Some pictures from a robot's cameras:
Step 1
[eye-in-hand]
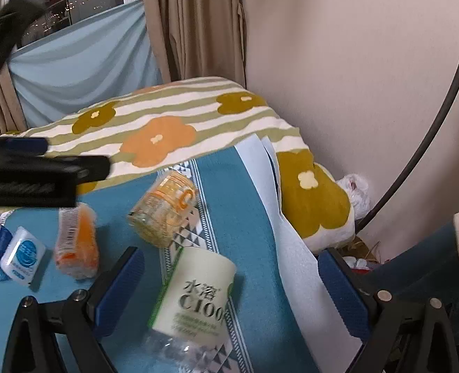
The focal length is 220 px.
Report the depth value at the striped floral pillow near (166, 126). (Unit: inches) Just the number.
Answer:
30.0
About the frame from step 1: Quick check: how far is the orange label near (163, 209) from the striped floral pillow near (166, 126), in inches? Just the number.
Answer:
24.3
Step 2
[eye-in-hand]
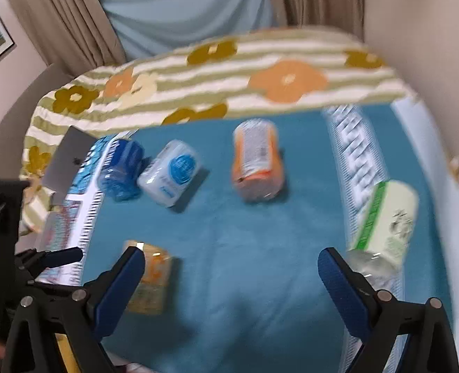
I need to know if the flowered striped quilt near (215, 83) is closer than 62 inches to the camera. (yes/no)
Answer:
Yes.
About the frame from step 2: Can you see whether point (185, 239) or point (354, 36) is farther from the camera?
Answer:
point (354, 36)
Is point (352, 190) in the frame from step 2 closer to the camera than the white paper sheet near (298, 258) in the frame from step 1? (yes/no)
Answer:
No.
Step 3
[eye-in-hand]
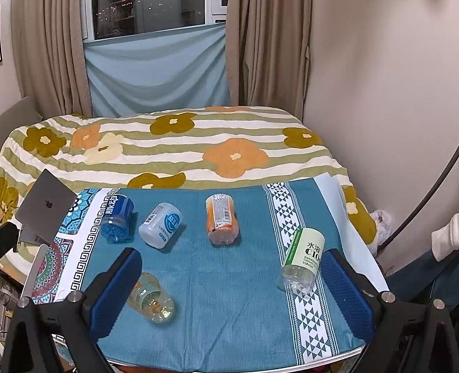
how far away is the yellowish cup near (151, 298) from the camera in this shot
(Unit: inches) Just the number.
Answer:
10.4
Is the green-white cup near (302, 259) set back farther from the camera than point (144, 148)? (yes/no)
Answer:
No.
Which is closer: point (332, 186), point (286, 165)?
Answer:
point (332, 186)
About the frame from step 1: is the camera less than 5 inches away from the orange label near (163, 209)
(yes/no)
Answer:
No.
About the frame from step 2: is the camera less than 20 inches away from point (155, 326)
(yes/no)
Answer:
Yes.
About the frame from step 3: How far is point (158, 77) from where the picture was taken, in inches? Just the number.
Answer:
53.9
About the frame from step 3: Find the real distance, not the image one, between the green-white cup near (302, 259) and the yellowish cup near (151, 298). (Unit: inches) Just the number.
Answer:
9.2
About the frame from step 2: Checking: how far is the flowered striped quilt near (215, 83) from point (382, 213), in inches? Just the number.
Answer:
29.2
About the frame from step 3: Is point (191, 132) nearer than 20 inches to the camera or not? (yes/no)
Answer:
No.
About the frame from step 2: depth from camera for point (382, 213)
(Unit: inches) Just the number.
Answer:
6.3
